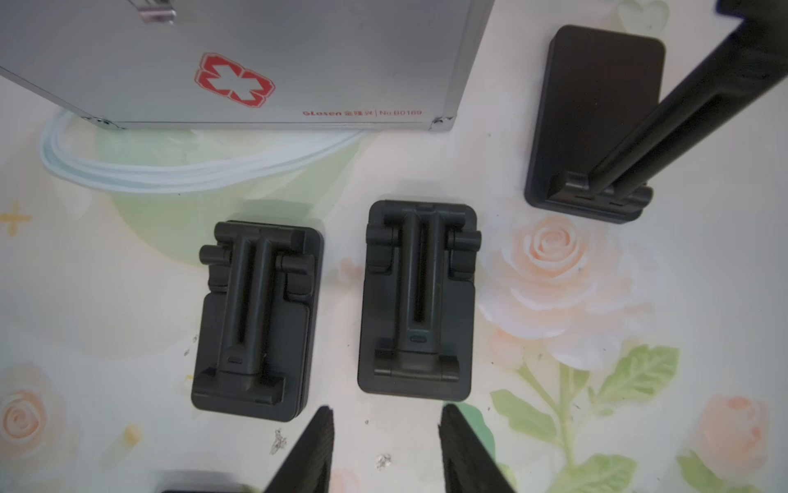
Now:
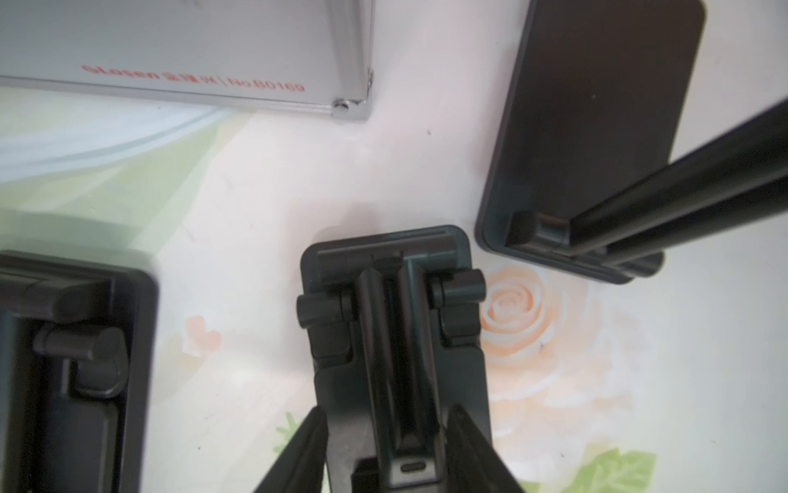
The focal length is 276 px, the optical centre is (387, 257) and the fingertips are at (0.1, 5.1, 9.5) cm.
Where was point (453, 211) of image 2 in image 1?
[506, 184]
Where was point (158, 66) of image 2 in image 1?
[342, 107]
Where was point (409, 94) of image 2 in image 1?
[475, 113]
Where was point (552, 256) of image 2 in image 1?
[578, 201]
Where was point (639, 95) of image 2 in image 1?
[627, 99]
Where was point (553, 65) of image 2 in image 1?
[567, 86]
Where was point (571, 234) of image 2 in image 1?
[589, 182]
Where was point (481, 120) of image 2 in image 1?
[522, 125]
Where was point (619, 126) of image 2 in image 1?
[616, 119]
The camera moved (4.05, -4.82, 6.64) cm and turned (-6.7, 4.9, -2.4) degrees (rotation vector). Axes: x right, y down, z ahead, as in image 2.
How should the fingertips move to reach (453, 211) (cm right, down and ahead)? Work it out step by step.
In image 1: (506, 184)
Lens distortion: small, but non-square pixels can throw off triangulation
Estimated depth ≈ 12.4 cm
Right of the camera ≈ 3.0 cm
Down from the camera ≈ -1.9 cm
Offset = (right, down, depth) - fingertips = (3.0, -1.9, 12.4) - (0.1, 5.1, 9.5) = (2.9, -7.0, 2.9) cm
Between the fingers? no
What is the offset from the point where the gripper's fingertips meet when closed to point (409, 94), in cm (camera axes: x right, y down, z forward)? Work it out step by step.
In image 1: (475, 113)
Lens distortion: small
Without the rotation = (475, 113) rotated by (6.7, -4.9, 2.4) degrees = (462, 77)
Shift in x = 462 - 409 = 53 px
Pixels from centre = 462 - 387 = 75 px
Depth = (focal length × move right - pixels from centre × move ahead) / shift = (276 × 4.05 - 75 × 6.64) / 53 = (1117.8 - 498) / 53 = 619.8 / 53 = 11.7 cm
Right of the camera ≈ 1.0 cm
Down from the camera ≈ -6.5 cm
Offset = (right, down, depth) - fingertips = (1.0, -6.5, 11.7) - (0.1, 5.1, 9.5) = (0.9, -11.6, 2.2) cm
Between the fingers? no
